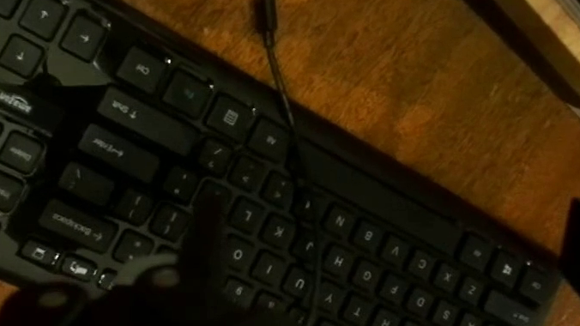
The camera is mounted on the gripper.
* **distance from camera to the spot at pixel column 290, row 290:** 325mm
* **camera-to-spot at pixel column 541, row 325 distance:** 385mm
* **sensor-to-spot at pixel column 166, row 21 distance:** 305mm
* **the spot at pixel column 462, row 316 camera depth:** 364mm
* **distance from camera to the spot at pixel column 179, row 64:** 297mm
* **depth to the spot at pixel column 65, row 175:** 281mm
